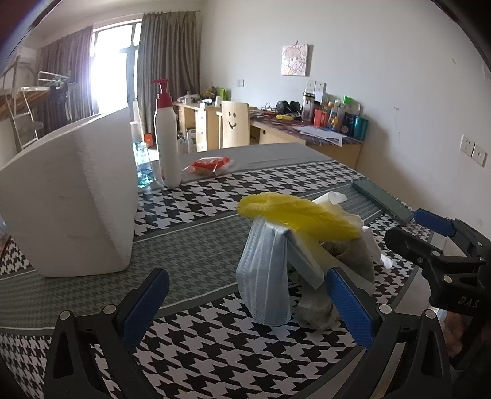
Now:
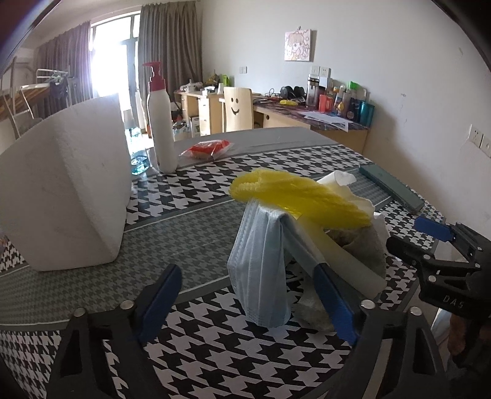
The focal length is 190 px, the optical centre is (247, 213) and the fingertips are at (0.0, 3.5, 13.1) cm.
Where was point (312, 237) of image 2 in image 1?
[310, 248]
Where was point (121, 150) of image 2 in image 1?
[130, 163]
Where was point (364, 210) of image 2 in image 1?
[354, 224]
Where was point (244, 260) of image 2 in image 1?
[252, 268]
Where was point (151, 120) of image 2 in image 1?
[156, 135]
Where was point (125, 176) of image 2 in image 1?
[134, 189]
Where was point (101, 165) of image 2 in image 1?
[115, 178]
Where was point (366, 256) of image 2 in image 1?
[356, 265]
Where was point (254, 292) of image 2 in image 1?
[261, 297]
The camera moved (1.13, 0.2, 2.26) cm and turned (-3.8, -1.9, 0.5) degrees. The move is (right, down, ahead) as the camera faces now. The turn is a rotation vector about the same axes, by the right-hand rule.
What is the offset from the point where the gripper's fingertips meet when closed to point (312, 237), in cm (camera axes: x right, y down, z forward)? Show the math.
Same point in image 1: (310, 248)
Lens distortion: small
Corrected for the turn = (310, 248) rotated by (3.8, 1.9, -0.5) degrees = (317, 235)
Disparity in x = 317 − 312 = 5 px, too small to triangulate
Depth ≈ 15.3 cm
Right of the camera ≈ 5.6 cm
Down from the camera ≈ 2.0 cm
Offset = (right, down, depth) − fingertips = (5.6, 2.0, 15.3) − (0.0, 3.5, 13.1) = (5.6, -1.5, 2.2) cm
Between the fingers? no
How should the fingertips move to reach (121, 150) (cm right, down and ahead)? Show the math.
Same point in image 1: (130, 163)
Lens distortion: too large to triangulate
Depth ≈ 21.5 cm
Right of the camera ≈ -17.8 cm
Down from the camera ≈ -9.1 cm
Offset = (right, down, depth) − fingertips = (-17.8, -9.1, 21.5) − (0.0, 3.5, 13.1) = (-17.8, -12.6, 8.4) cm
Between the fingers? no
